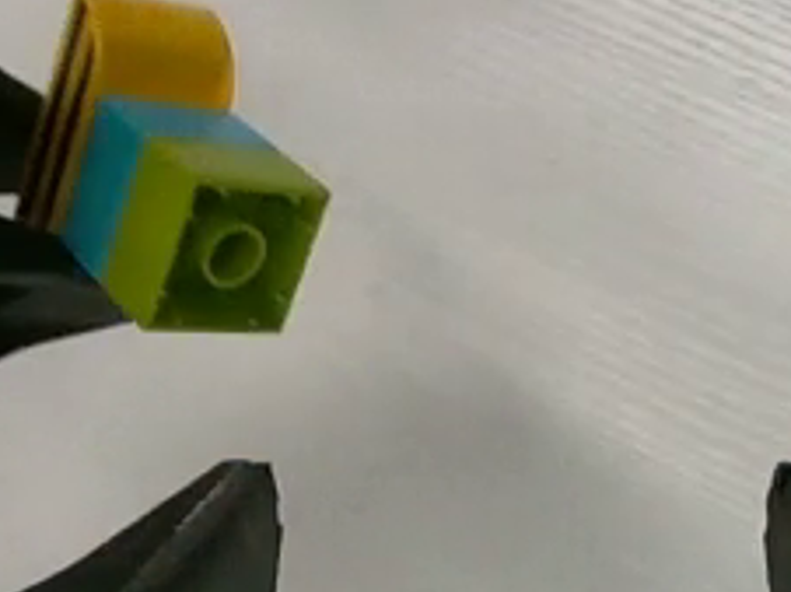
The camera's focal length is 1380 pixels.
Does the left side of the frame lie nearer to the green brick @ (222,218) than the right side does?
yes
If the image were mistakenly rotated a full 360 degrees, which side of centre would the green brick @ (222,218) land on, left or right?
left
